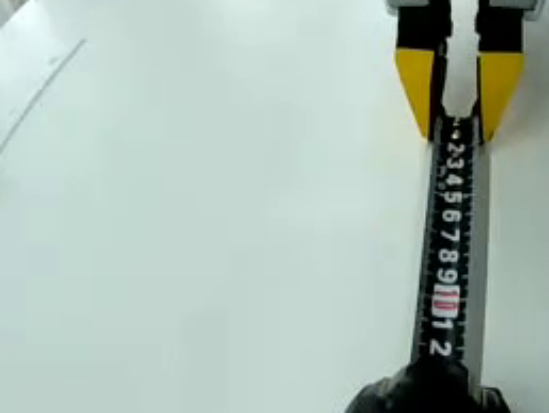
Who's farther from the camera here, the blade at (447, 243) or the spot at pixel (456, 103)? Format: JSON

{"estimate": "spot at pixel (456, 103)"}

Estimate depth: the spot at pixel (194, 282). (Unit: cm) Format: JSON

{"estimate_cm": 23.5}

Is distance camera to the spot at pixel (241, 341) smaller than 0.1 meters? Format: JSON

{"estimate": false}

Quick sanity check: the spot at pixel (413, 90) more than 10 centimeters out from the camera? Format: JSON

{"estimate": true}

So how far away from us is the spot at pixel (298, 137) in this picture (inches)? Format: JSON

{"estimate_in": 10.7}

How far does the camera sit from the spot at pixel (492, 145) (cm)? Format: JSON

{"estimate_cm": 22.1}

